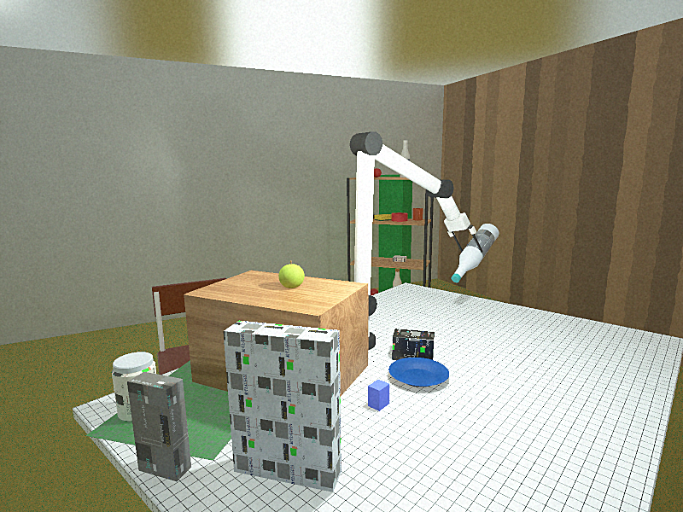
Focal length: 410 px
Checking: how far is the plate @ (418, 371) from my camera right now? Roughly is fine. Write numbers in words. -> one thousand one hundred thirty-four millimetres
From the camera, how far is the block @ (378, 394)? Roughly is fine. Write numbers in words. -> nine hundred fifty-two millimetres
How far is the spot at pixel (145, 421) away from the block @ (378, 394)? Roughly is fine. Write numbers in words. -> four hundred eighty-four millimetres
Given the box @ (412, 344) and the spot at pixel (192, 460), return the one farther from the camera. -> the box @ (412, 344)
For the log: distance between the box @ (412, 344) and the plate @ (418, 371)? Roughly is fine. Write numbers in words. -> eighty-three millimetres
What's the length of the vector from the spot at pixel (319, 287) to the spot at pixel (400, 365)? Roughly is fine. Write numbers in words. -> three hundred eighteen millimetres
